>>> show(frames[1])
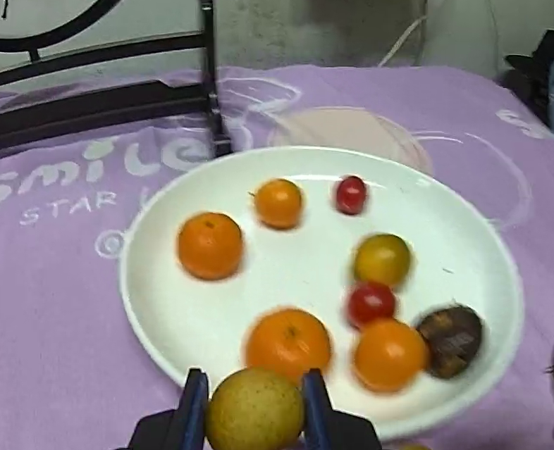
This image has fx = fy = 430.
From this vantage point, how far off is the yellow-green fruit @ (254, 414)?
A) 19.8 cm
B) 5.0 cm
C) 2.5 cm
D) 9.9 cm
D) 9.9 cm
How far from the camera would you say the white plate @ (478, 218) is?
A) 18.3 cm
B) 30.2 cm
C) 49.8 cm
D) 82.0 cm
B) 30.2 cm
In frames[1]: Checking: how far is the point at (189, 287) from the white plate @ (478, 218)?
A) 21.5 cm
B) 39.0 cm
A) 21.5 cm
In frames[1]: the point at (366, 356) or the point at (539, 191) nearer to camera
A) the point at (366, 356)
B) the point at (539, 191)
A) the point at (366, 356)
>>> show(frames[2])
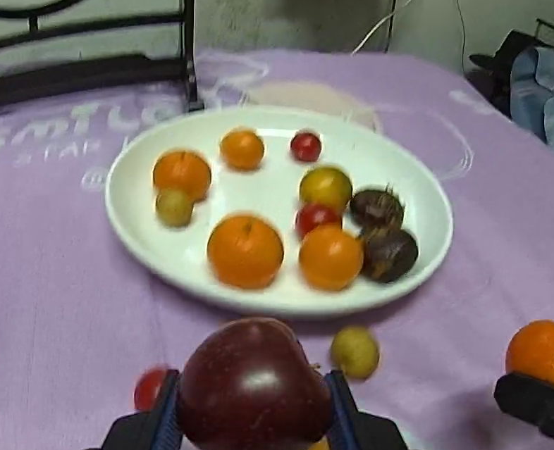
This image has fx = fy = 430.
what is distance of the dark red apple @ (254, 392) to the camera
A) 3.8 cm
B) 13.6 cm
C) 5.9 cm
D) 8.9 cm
D) 8.9 cm
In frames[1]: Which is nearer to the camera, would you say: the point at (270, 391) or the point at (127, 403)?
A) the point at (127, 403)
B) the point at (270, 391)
B) the point at (270, 391)
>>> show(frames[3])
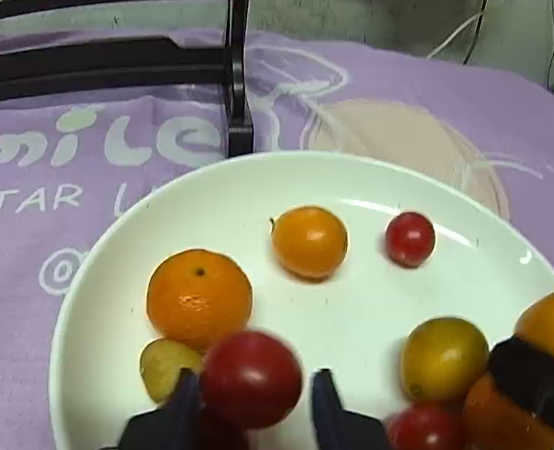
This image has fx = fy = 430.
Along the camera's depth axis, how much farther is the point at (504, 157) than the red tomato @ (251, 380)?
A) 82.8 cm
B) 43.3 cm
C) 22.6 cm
C) 22.6 cm
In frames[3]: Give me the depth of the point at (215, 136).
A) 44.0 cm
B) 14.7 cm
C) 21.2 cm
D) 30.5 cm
D) 30.5 cm
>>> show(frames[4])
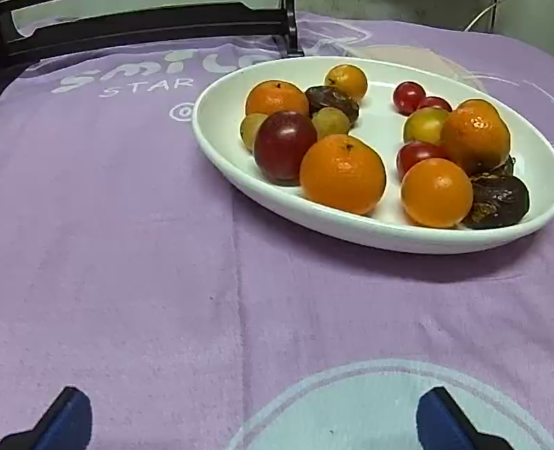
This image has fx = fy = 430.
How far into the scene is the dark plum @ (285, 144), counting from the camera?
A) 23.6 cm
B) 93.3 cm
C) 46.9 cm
A) 23.6 cm
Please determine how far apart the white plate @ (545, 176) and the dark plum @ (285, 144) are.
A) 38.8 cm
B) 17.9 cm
B) 17.9 cm
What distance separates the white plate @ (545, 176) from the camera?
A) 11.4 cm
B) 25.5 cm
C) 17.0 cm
B) 25.5 cm
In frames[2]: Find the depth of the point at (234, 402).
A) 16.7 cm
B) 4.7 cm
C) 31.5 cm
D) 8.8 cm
D) 8.8 cm
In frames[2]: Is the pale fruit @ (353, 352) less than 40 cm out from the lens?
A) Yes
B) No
A) Yes
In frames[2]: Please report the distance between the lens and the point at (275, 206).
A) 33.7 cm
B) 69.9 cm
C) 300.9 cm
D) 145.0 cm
A) 33.7 cm
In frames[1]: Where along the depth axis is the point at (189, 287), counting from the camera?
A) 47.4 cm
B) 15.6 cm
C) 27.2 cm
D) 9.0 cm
C) 27.2 cm
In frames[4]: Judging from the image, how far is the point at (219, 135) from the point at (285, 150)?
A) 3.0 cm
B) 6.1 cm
B) 6.1 cm
